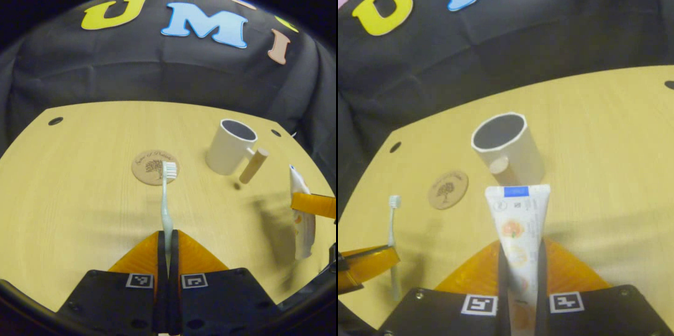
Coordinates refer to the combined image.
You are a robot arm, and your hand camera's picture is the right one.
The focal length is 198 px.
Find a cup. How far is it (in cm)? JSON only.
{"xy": [508, 149], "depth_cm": 22.1}
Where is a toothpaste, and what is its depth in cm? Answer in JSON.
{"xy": [518, 232], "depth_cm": 12.2}
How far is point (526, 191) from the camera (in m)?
0.13
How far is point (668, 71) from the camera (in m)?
0.37
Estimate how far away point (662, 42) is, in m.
0.38
